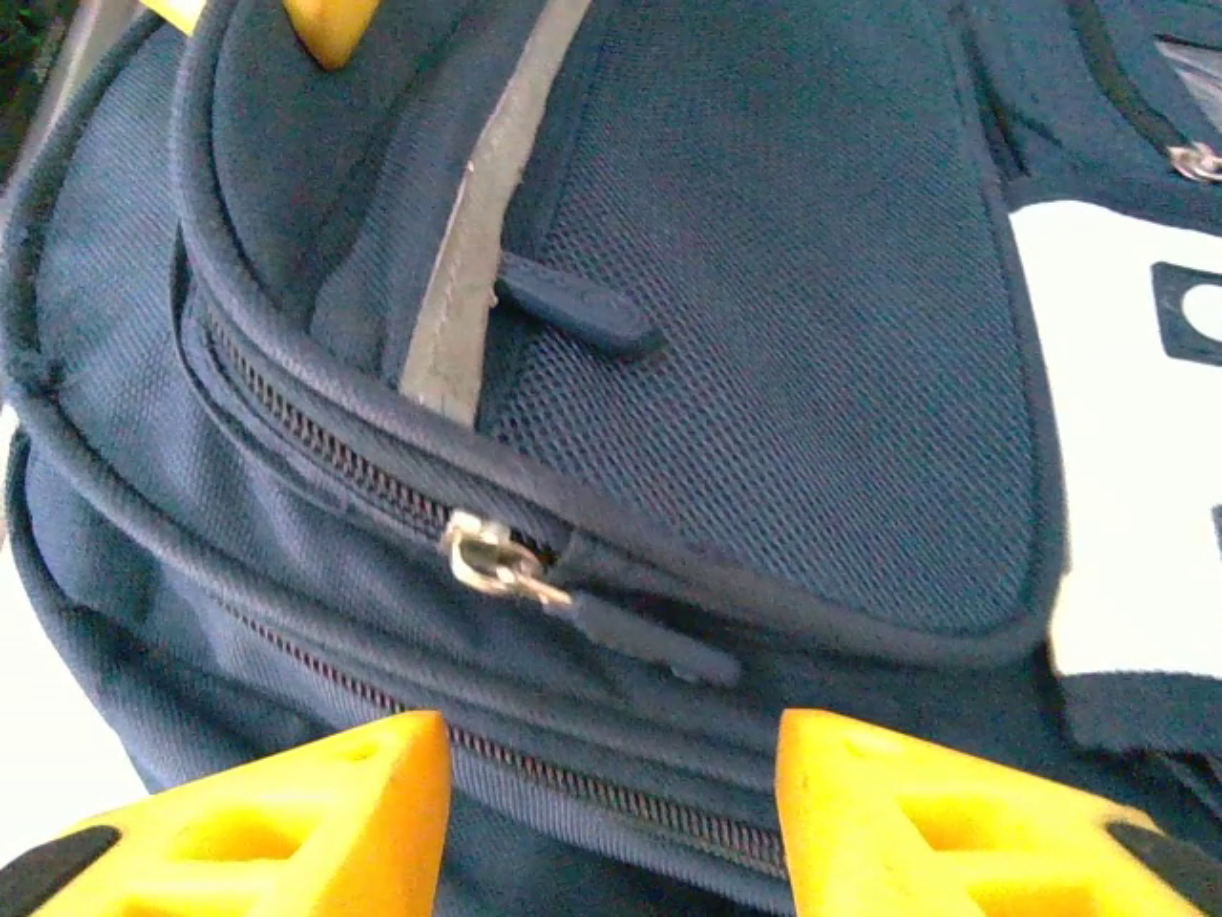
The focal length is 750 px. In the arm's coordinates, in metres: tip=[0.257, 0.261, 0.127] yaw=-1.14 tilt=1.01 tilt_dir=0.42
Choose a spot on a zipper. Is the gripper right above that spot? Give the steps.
Zipper: pixel (736, 841)
Where the gripper would land: (612, 779)
Offset right in the image ≈ 0.019 m
Offset up in the image ≈ -0.008 m
Image right, in the arm's axes = (cos(yaw), sin(yaw)) = (cos(-1.14), sin(-1.14)) = (0.418, -0.909)
Image up, in the arm's axes = (-sin(yaw), cos(yaw)) = (0.909, 0.418)
Move = offset right × image right + offset up × image up = 0.019 × (0.418, -0.909) + (-0.008) × (0.909, 0.418) = (0.001, -0.021) m
Goal = tip + move = (0.257, 0.261) + (0.001, -0.021) = (0.258, 0.240) m
Distance to move = √(0.001² + (-0.021)²) = 0.021 m
Lined up (within 0.02 m)? 0.021 ≥ 0.02, so no
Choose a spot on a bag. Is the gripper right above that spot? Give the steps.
Bag: pixel (736, 463)
Where the gripper would land: (612, 779)
Offset right in the image ≈ 0.020 m
Offset up in the image ≈ 0.043 m
Image right, in the arm's axes = (cos(yaw), sin(yaw)) = (cos(-1.14), sin(-1.14)) = (0.418, -0.909)
Image up, in the arm's axes = (-sin(yaw), cos(yaw)) = (0.909, 0.418)
Move = offset right × image right + offset up × image up = 0.020 × (0.418, -0.909) + 0.043 × (0.909, 0.418) = (0.047, 0.000) m
Goal = tip + move = (0.257, 0.261) + (0.047, 0.000) = (0.304, 0.261) m
Distance to move = √(0.047² + 0.000²) = 0.047 m
Lined up (within 0.02 m)? 0.047 ≥ 0.02, so no
